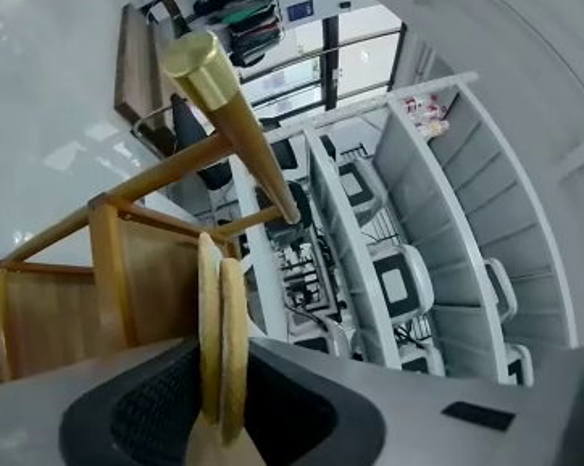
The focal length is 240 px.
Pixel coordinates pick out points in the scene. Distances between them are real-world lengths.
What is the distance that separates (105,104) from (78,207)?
785mm

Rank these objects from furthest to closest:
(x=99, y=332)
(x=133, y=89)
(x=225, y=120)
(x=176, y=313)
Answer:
1. (x=133, y=89)
2. (x=99, y=332)
3. (x=176, y=313)
4. (x=225, y=120)

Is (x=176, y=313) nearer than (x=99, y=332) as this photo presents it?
Yes

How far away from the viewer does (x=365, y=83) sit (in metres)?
5.771

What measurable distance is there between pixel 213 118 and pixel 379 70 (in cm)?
706.9

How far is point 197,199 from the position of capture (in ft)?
5.470

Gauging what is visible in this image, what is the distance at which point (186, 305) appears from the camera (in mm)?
235

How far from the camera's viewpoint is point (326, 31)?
4.024 m

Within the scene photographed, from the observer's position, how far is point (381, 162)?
1.499 m

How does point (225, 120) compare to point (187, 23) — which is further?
point (187, 23)

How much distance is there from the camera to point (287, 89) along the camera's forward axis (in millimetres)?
5095

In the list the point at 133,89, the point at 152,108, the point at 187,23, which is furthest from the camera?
the point at 187,23

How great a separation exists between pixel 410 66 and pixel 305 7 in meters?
3.339

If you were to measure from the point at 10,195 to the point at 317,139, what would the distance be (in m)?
1.199

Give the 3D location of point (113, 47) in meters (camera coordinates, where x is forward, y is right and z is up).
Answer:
(1.239, -1.263, 1.471)

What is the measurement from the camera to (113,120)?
1.099 metres

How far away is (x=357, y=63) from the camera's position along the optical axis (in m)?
5.087

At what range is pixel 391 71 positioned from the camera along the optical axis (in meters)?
5.718

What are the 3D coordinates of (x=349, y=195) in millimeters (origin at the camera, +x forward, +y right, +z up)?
(1213, 279, 175)

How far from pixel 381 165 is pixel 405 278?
0.792 meters

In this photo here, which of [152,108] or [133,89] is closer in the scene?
[133,89]

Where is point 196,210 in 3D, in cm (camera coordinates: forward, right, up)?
(163.4, -67.2, 16.1)

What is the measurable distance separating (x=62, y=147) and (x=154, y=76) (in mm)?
1330
